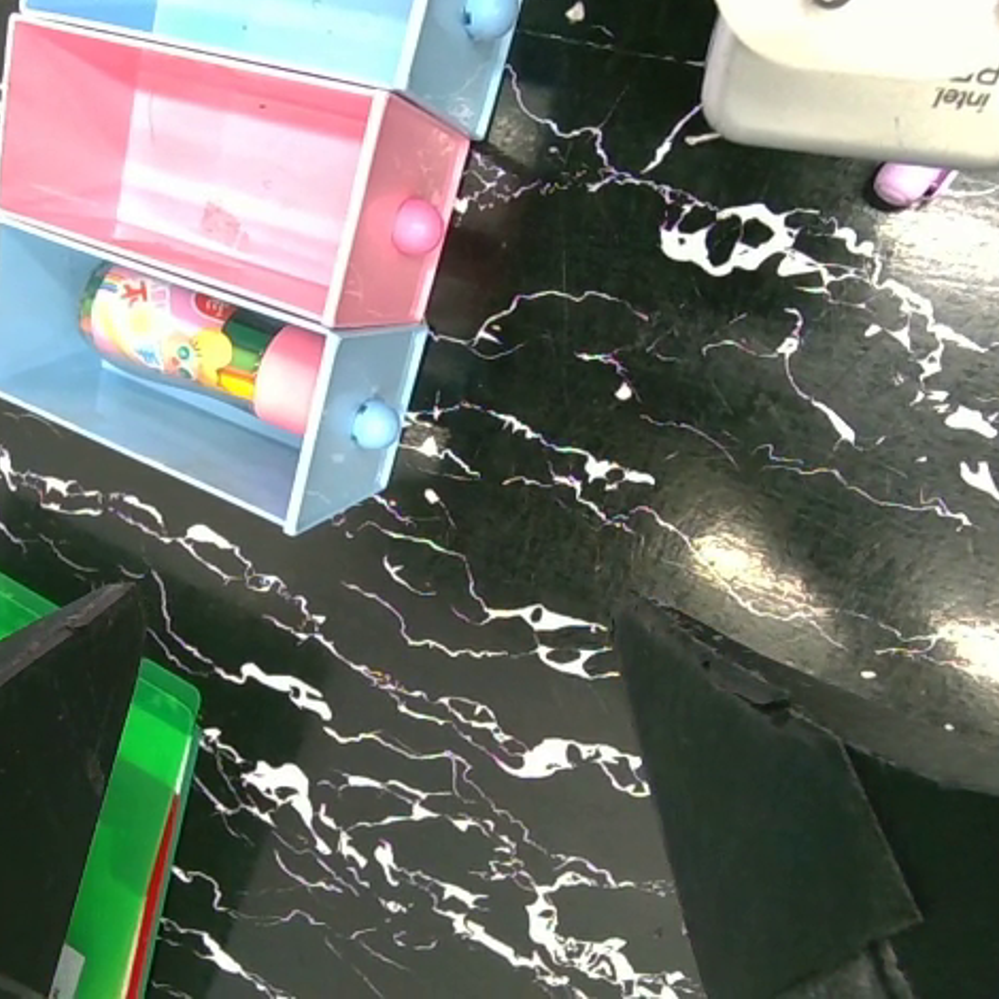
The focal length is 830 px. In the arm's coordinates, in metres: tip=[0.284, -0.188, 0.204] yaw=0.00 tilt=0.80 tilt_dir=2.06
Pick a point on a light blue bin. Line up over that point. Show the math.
Light blue bin: at (430, 41)
Spot straight below the gripper: (594, 469)
Gap right in the picture ≈ -0.045 m
Gap up in the picture ≈ 0.139 m
Picture right, in the arm's axes = (cos(yaw), sin(yaw)) = (cos(0.00), sin(0.00)) = (1.000, 0.000)
Picture up, in the arm's axes = (-sin(yaw), cos(yaw)) = (0.000, 1.000)
Move = gap right × picture right + gap up × picture up = -0.045 × (1.000, 0.000) + 0.139 × (0.000, 1.000) = (-0.045, 0.139) m
Goal = tip + move = (0.284, -0.188) + (-0.045, 0.139) = (0.239, -0.049) m
Length of the move = √((-0.045)² + 0.139²) = 0.146 m
Lined up to begin with (within 0.02 m)? 0.146 ≥ 0.02, so no
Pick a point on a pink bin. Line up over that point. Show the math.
Pink bin: at (296, 192)
Spot straight below the gripper: (594, 469)
Gap right in the picture ≈ -0.130 m
Gap up in the picture ≈ 0.109 m
Picture right, in the arm's axes = (cos(yaw), sin(yaw)) = (cos(0.00), sin(0.00)) = (1.000, 0.000)
Picture up, in the arm's axes = (-sin(yaw), cos(yaw)) = (0.000, 1.000)
Move = gap right × picture right + gap up × picture up = -0.130 × (1.000, 0.000) + 0.109 × (0.000, 1.000) = (-0.130, 0.109) m
Goal = tip + move = (0.284, -0.188) + (-0.130, 0.109) = (0.154, -0.079) m
Length of the move = √((-0.130)² + 0.109²) = 0.170 m
Lined up to begin with (within 0.02 m)? 0.170 ≥ 0.02, so no
